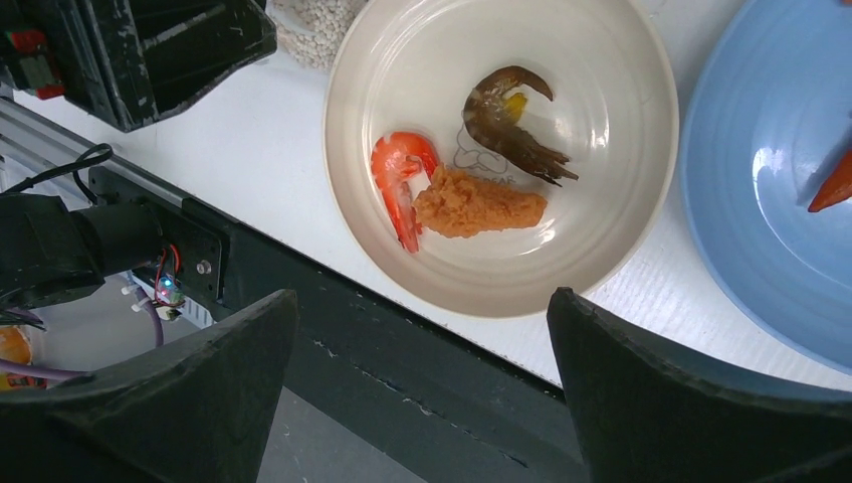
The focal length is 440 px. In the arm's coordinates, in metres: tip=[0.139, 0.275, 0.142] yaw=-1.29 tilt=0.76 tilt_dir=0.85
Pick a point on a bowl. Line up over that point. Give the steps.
Bowl: pixel (421, 49)
Going straight down, the gripper lands at: (515, 232)
Offset right in the image ≈ -0.064 m
Offset up in the image ≈ 0.102 m
Image right, in the arm's axes = (cos(yaw), sin(yaw)) = (cos(-1.29), sin(-1.29)) = (0.277, -0.961)
Image up, in the arm's axes = (-sin(yaw), cos(yaw)) = (0.961, 0.277)
Move = offset right * image right + offset up * image up = -0.064 * (0.277, -0.961) + 0.102 * (0.961, 0.277) = (0.080, 0.090) m
Target = tip + move = (0.139, 0.275) + (0.080, 0.090) = (0.219, 0.365) m
Distance to move = sqrt(0.080^2 + 0.090^2) = 0.120 m
Lined up before moving (within 0.02 m)? 0.120 >= 0.02, so no
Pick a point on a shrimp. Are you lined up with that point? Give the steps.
Shrimp: pixel (492, 113)
Going straight down, the gripper lands at: (515, 232)
Offset right in the image ≈ -0.018 m
Offset up in the image ≈ 0.064 m
Image right, in the arm's axes = (cos(yaw), sin(yaw)) = (cos(-1.29), sin(-1.29)) = (0.277, -0.961)
Image up, in the arm's axes = (-sin(yaw), cos(yaw)) = (0.961, 0.277)
Move = offset right * image right + offset up * image up = -0.018 * (0.277, -0.961) + 0.064 * (0.961, 0.277) = (0.057, 0.035) m
Target = tip + move = (0.139, 0.275) + (0.057, 0.035) = (0.196, 0.310) m
Distance to move = sqrt(0.057^2 + 0.035^2) = 0.067 m
Lined up (within 0.02 m)? 0.067 >= 0.02, so no
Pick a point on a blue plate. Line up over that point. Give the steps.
Blue plate: pixel (768, 130)
Going straight down, the gripper lands at: (515, 232)
Offset right in the image ≈ 0.109 m
Offset up in the image ≈ 0.056 m
Image right, in the arm's axes = (cos(yaw), sin(yaw)) = (cos(-1.29), sin(-1.29)) = (0.277, -0.961)
Image up, in the arm's axes = (-sin(yaw), cos(yaw)) = (0.961, 0.277)
Move = offset right * image right + offset up * image up = 0.109 * (0.277, -0.961) + 0.056 * (0.961, 0.277) = (0.084, -0.089) m
Target = tip + move = (0.139, 0.275) + (0.084, -0.089) = (0.223, 0.186) m
Distance to move = sqrt(0.084^2 + (-0.089)^2) = 0.122 m
Lined up before moving (within 0.02 m)? 0.122 >= 0.02, so no
